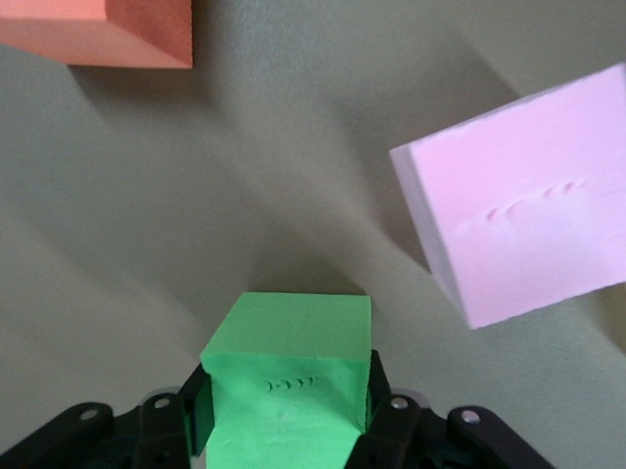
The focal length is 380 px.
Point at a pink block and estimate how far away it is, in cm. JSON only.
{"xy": [515, 190], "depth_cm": 11.1}
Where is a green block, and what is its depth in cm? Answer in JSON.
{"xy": [286, 361], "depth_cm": 12.9}
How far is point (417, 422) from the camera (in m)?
0.106
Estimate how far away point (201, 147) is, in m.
0.177
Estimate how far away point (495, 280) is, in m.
0.117
